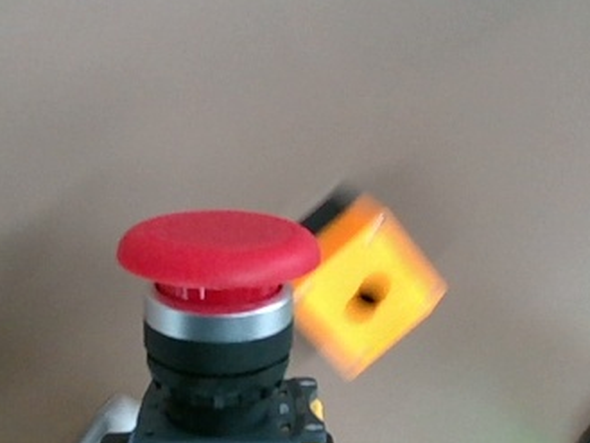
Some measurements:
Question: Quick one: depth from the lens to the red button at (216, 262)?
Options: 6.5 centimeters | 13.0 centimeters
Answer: 13.0 centimeters

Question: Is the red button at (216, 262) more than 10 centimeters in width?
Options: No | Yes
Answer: No

